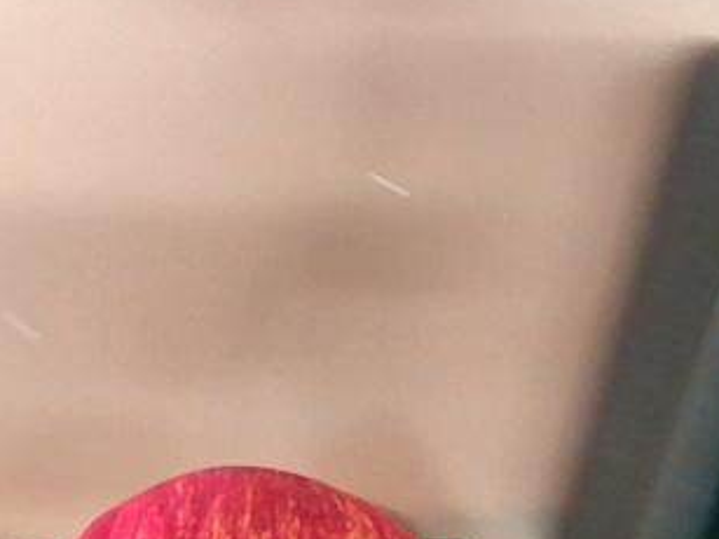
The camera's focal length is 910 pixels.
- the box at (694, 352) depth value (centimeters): 25.0
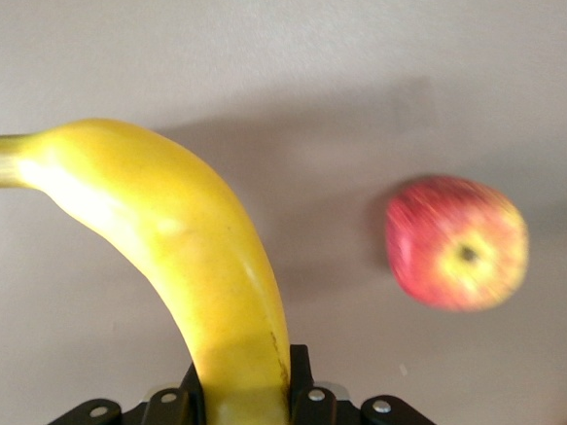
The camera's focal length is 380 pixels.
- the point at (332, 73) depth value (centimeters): 21.3
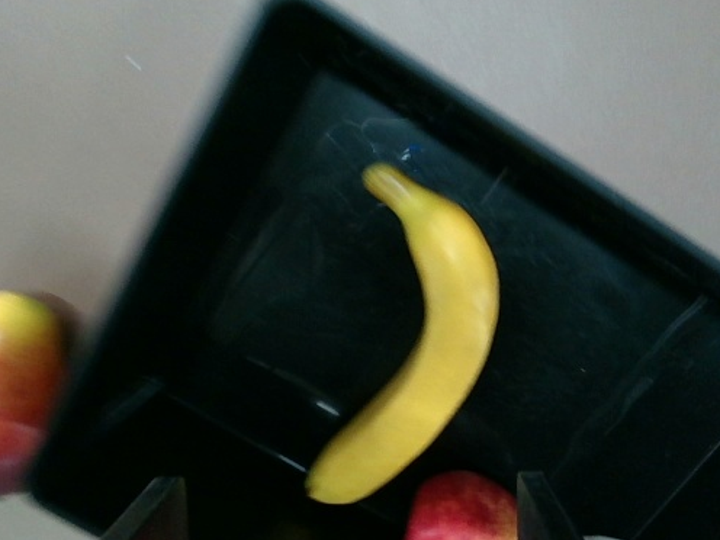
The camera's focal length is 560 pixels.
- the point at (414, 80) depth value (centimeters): 20.2
